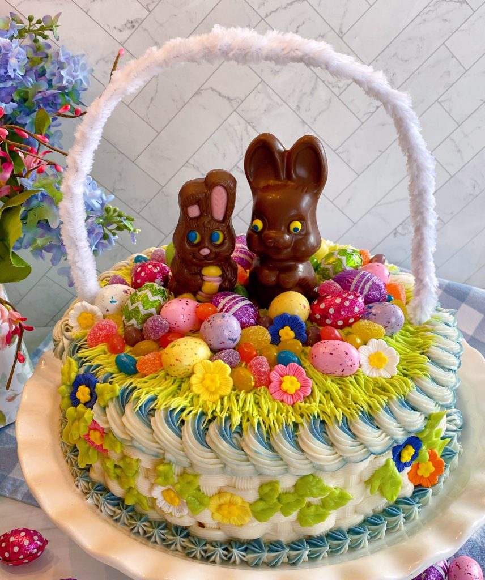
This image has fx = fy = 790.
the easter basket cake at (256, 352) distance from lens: 49 cm.
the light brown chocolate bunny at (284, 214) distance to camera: 50 cm.
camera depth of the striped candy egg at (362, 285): 53 cm.
